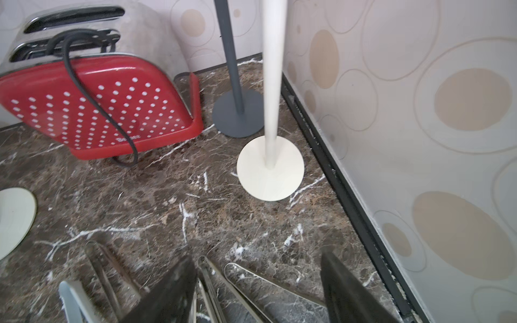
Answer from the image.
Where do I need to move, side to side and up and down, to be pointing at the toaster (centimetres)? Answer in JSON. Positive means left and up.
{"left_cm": 18.0, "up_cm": 6.6}

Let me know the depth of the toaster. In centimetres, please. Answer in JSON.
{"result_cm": 27.1}

